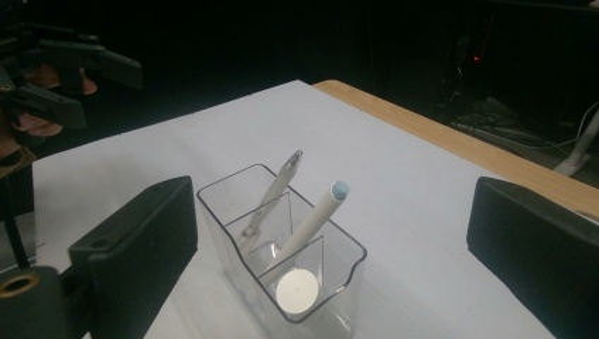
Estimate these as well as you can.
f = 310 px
Grasp planning: width of the short white cylinder?
a) 13mm
b) 25mm
b) 25mm
